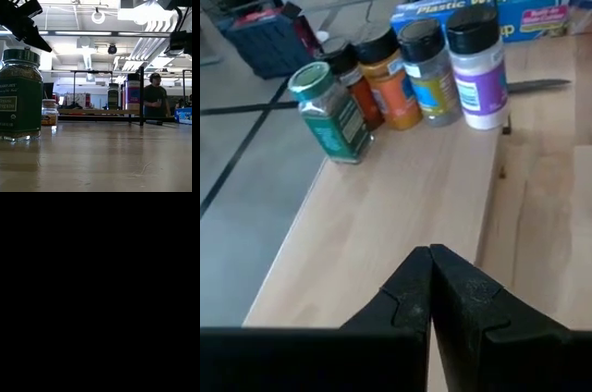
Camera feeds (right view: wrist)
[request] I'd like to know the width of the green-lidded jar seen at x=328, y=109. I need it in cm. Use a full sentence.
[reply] The true width of the green-lidded jar seen at x=328, y=109 is 5.6 cm.
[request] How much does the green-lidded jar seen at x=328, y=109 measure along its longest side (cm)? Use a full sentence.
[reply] The span of the green-lidded jar seen at x=328, y=109 along its longest direction is 10.6 cm.
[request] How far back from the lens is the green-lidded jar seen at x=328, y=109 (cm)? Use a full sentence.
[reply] In this image, the depth of the green-lidded jar seen at x=328, y=109 is roughly 34.3 cm.
